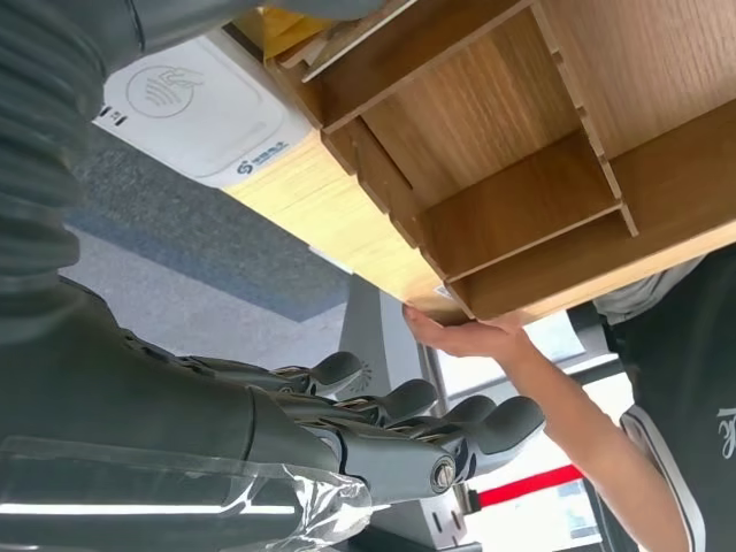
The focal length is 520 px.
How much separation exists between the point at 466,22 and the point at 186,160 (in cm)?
18.1

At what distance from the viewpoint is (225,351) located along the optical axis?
2142mm

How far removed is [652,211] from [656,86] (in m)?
0.064

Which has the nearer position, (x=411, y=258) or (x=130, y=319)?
(x=411, y=258)

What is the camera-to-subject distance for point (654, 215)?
25.6cm

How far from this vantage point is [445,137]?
0.924 feet

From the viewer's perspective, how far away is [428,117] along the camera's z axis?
276 mm

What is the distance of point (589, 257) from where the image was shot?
0.270 metres

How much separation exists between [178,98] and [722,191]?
0.281m

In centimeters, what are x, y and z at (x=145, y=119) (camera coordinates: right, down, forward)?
(-11.7, -8.4, 28.3)

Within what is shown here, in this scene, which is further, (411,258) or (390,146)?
(411,258)

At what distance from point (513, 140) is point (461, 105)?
36mm

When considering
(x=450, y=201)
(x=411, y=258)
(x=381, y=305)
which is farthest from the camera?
(x=381, y=305)

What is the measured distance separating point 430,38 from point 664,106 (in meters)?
0.137

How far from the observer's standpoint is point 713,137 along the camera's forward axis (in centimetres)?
25.1

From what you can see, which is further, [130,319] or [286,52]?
[130,319]

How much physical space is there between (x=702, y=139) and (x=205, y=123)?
0.266m

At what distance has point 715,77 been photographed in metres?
0.244

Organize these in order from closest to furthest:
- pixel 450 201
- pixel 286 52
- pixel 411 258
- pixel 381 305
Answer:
1. pixel 286 52
2. pixel 450 201
3. pixel 411 258
4. pixel 381 305

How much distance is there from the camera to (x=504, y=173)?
290 mm

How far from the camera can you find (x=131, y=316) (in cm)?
182.4

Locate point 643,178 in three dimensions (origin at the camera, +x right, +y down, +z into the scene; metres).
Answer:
(0.149, -0.053, 0.266)

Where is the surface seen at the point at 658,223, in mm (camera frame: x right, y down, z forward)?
(151, -27, 254)
